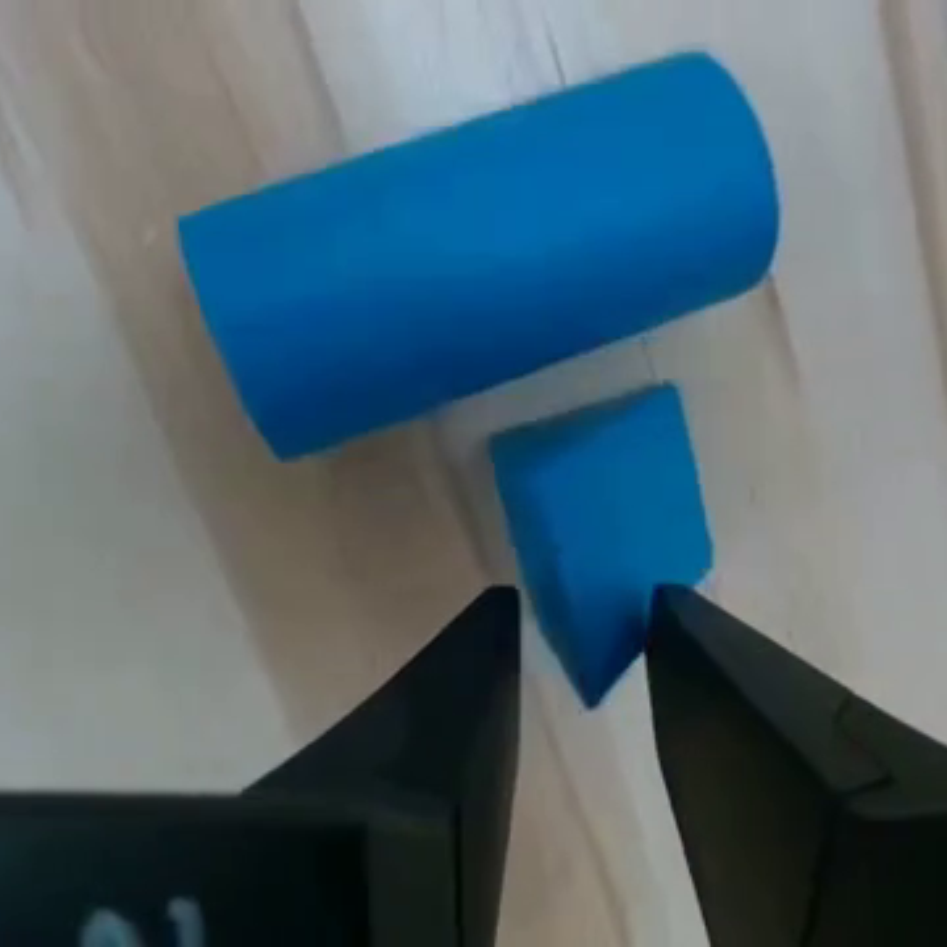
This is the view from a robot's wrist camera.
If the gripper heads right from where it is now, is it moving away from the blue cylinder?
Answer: Yes.
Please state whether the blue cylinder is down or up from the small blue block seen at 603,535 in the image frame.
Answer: Up.
